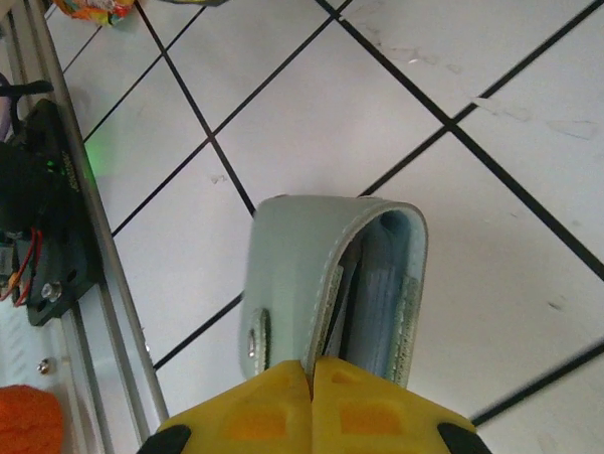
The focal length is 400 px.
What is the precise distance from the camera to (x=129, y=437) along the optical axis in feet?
0.685

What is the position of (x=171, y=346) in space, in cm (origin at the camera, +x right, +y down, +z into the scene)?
(-7.2, 6.6, 21.6)

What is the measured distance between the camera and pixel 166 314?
22.4 cm

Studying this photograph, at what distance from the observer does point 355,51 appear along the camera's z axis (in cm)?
20.9

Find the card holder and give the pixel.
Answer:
[286,273]

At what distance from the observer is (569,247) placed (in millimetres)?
140

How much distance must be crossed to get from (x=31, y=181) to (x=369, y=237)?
0.261 m

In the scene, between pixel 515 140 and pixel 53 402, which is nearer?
pixel 515 140

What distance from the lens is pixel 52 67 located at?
0.376m

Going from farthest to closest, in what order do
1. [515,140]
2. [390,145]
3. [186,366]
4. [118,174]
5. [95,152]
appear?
[95,152] > [118,174] > [186,366] > [390,145] > [515,140]

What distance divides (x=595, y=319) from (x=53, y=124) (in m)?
0.382

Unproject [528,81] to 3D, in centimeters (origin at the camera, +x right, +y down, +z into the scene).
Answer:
(9.2, -5.9, 16.2)

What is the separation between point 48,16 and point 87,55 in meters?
0.120

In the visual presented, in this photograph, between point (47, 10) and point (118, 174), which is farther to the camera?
point (47, 10)

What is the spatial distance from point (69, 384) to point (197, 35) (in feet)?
0.806

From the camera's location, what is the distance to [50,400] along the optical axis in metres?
0.235

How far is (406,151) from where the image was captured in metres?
0.180

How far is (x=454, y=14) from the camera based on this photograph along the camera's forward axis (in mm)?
186
